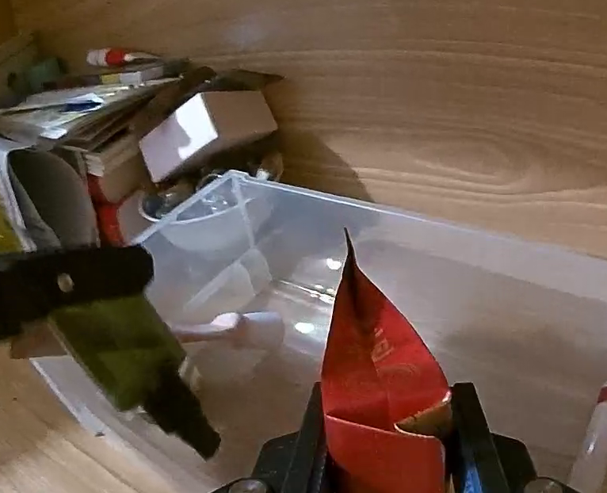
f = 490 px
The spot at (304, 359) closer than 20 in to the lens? Yes
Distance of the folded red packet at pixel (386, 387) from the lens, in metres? 0.098 m.
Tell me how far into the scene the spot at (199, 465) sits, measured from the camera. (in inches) About 8.8 in from the camera.
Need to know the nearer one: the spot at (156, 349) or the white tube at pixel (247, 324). The spot at (156, 349) is the nearer one.
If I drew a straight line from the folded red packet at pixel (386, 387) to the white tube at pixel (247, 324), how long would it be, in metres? The distance is about 0.160 m.
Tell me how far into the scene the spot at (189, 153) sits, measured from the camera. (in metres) It's about 0.321 m away.
